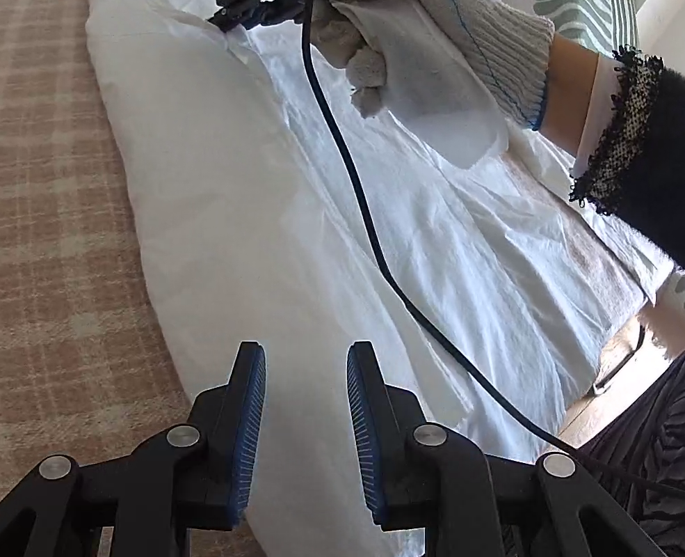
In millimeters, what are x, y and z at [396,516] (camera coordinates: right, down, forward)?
(10, 42, 67)

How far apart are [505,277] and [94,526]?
0.264 m

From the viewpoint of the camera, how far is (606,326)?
301 mm

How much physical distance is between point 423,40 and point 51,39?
26.0cm

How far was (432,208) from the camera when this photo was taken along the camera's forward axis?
0.272 meters

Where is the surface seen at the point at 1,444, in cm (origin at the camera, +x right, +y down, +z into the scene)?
(-11.4, 6.1, 10.3)

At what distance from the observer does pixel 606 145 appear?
0.560 ft

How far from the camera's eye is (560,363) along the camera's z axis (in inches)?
10.07

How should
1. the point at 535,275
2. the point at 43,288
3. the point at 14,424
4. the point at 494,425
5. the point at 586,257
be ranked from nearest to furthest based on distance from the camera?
1. the point at 14,424
2. the point at 43,288
3. the point at 494,425
4. the point at 535,275
5. the point at 586,257

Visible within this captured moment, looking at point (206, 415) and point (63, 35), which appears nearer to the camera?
point (206, 415)

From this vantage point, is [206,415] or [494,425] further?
[494,425]

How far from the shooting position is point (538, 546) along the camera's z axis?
0.058 meters

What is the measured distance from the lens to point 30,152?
167mm

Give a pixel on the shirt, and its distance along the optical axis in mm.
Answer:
(244,214), 176 mm

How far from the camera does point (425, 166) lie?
0.984ft

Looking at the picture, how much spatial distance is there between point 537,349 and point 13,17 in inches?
17.98

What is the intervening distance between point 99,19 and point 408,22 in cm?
22.0

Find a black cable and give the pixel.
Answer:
(368,227)

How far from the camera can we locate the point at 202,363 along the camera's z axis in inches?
5.66
